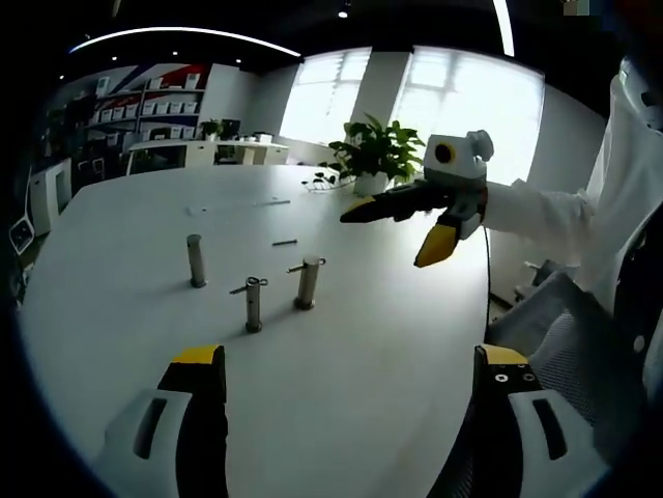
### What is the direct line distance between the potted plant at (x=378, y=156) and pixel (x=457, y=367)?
Around 31.3 in

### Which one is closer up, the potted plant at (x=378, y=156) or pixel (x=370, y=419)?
Pixel (x=370, y=419)

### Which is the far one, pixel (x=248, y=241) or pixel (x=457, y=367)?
Pixel (x=248, y=241)

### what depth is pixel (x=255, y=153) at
Around 122.4 in

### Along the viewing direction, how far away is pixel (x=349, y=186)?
Around 41.1 in

